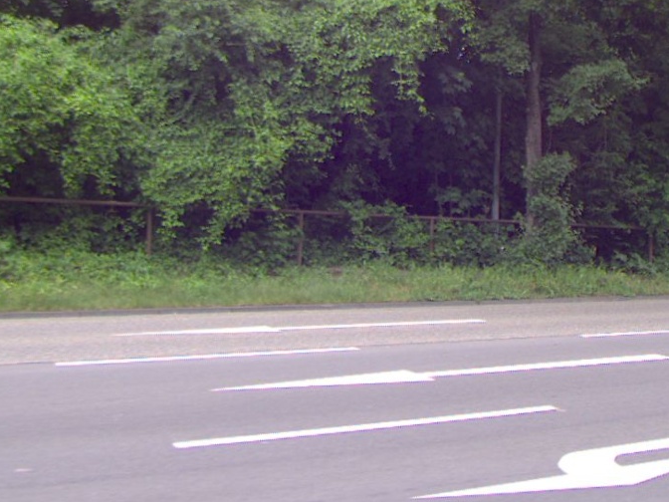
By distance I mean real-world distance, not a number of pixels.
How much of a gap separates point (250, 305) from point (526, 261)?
17.7 ft

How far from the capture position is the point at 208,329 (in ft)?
35.4

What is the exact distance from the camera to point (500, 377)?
8258mm

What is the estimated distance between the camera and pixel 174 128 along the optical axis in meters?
14.9

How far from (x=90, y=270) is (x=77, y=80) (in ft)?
8.63

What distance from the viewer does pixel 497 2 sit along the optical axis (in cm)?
1593

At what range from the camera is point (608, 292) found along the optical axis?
53.1 feet

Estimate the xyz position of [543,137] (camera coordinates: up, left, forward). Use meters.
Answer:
(2.29, -4.40, 20.47)

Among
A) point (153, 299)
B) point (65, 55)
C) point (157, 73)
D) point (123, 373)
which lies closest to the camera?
point (123, 373)

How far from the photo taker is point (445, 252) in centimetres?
1719

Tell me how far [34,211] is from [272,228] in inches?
144

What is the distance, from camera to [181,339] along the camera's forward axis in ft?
32.9

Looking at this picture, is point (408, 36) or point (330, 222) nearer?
point (408, 36)

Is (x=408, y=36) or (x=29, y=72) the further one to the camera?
(x=408, y=36)

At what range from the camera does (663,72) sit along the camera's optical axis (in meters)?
20.9

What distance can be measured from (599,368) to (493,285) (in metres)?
6.56

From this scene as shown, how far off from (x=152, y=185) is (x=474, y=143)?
21.3 feet

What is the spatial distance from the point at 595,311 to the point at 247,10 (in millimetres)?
6545

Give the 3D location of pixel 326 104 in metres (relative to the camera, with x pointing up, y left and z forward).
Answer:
(2.21, 0.13, 15.24)

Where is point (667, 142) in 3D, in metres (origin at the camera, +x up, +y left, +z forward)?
(2.05, -6.58, 19.13)

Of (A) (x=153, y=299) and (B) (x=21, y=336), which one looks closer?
(B) (x=21, y=336)

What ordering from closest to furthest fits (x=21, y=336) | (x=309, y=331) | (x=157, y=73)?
1. (x=21, y=336)
2. (x=309, y=331)
3. (x=157, y=73)

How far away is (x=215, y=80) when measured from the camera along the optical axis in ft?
52.6
